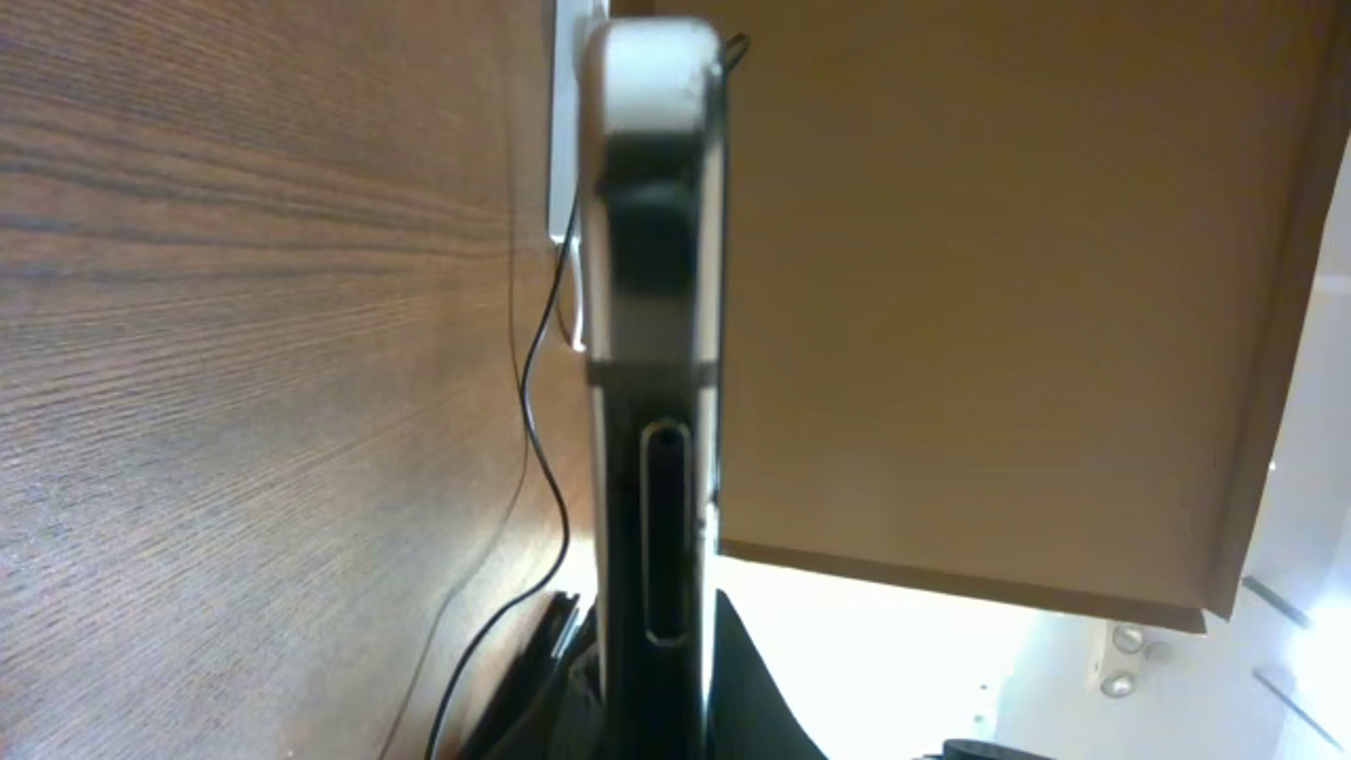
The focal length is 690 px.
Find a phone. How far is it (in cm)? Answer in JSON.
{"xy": [655, 102], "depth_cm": 5.3}
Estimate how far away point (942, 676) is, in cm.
301.8
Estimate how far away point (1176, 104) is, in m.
0.784
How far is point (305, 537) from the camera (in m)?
0.245
